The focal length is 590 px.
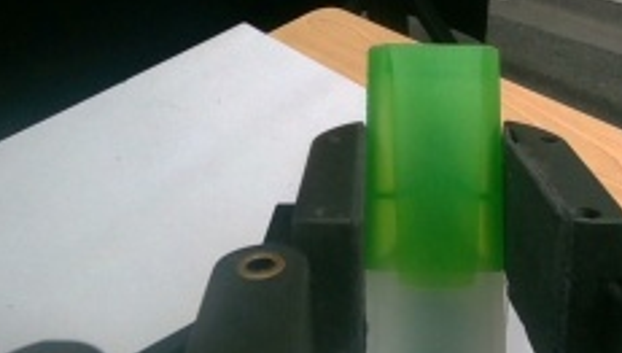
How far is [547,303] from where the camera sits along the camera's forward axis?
0.241 feet

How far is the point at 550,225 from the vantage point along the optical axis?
2.80 inches

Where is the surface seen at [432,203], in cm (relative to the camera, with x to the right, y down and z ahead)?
(1.9, 0.4, 8.9)

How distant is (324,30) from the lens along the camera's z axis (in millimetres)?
557

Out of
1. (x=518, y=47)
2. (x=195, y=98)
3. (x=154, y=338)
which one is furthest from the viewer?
(x=518, y=47)

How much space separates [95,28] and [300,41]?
1.748 feet

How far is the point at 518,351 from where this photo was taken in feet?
0.879

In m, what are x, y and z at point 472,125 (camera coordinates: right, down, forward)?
(0.026, -0.008, 0.091)

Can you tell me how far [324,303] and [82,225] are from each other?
345mm

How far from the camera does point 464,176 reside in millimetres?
89

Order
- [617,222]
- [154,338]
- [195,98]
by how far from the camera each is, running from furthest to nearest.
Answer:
[195,98], [154,338], [617,222]

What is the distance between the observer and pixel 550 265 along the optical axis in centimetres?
7.2

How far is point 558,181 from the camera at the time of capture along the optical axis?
0.075 m

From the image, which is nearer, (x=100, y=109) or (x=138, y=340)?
(x=138, y=340)

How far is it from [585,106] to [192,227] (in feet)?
4.125

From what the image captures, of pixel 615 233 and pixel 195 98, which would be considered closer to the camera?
pixel 615 233

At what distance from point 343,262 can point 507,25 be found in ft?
5.821

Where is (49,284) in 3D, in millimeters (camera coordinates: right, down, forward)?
(-146, 60, 355)

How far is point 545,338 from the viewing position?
2.94 inches

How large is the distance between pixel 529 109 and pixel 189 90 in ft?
0.872

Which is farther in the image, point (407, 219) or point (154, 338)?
point (154, 338)

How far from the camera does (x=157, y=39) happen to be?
3.424ft

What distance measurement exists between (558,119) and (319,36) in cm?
24.5
